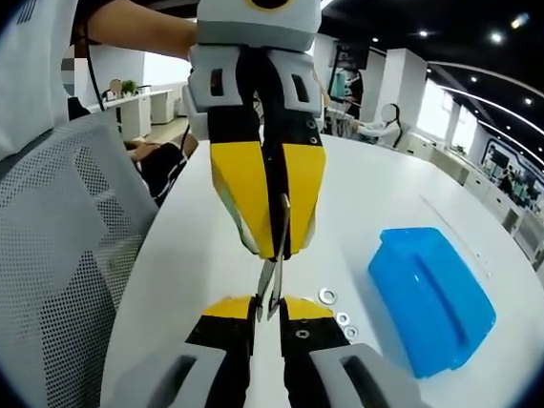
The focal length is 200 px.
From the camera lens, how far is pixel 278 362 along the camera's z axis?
11.9 cm

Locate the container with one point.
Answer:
(430, 302)

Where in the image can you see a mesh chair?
[50, 260]

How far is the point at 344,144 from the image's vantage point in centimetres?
69.9

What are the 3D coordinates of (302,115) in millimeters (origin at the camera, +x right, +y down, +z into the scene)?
(15, -44, 93)

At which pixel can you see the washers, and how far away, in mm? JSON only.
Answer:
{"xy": [342, 315], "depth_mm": 159}

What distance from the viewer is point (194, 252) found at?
200mm

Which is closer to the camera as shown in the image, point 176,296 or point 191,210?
point 176,296

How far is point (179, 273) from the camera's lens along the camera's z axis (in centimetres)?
17.4

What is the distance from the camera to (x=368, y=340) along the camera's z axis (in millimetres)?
136

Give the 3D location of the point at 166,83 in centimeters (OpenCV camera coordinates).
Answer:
(-234.0, -271.0, 347.0)

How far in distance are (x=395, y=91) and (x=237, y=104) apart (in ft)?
14.934

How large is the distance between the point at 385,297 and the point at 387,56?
16.717 feet

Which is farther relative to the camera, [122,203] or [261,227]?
[122,203]

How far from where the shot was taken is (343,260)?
0.220 metres

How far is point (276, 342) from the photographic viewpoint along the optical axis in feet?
0.438

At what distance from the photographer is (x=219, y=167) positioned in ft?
0.241

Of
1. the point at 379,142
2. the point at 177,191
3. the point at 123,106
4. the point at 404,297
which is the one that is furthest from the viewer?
the point at 123,106

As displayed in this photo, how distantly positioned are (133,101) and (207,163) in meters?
3.240

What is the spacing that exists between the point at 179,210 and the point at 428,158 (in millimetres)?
3330
